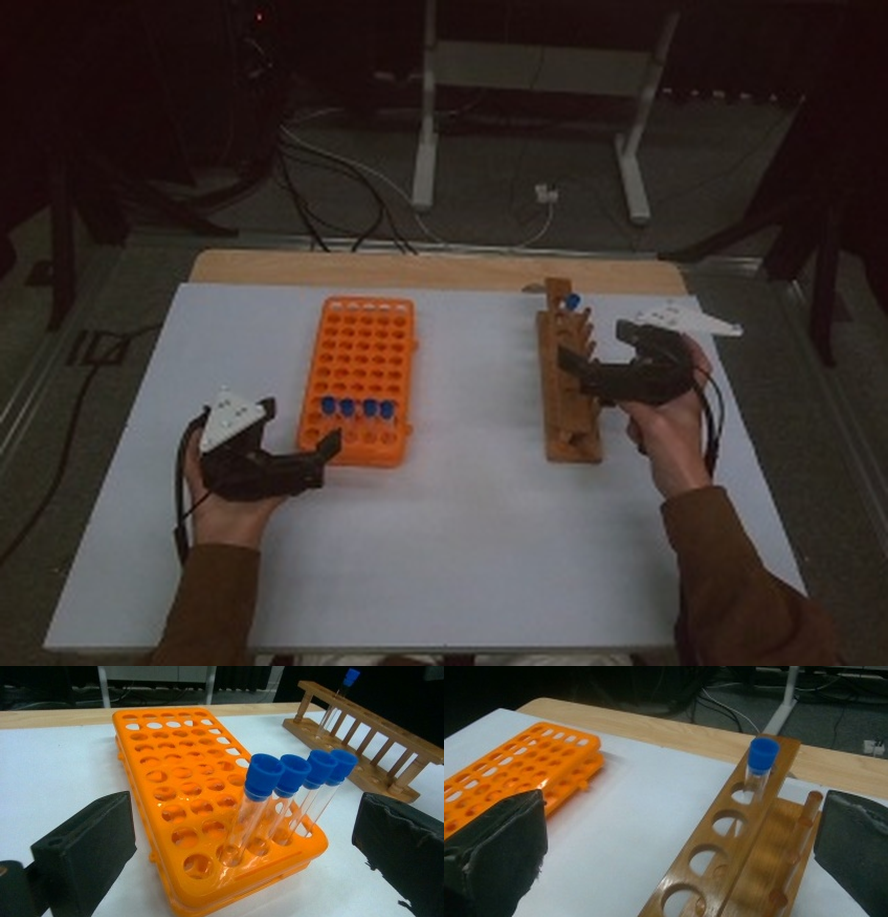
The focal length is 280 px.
I'd like the distance from the camera to the single blue-capped tube seen at (761, 769). In cm, please.
=> ~16.9cm
Tell me how far into the scene the surface at (660, 739) sits, measured from the camera. In cm, please.
=> ~44.4cm
Which of the surface at (870, 749) and the surface at (746, 825) is the camera farther from?
=> The surface at (870, 749)
What distance is the surface at (469, 748) from the camera at in cm?
=> ~45.6cm
What is the distance between the camera and the surface at (843, 713) in cm?
=> ~151.9cm
When you look at this picture and think about how far things are from the camera, which would you say is nearer, the surface at (565, 761) or the surface at (566, 697)?
=> The surface at (565, 761)
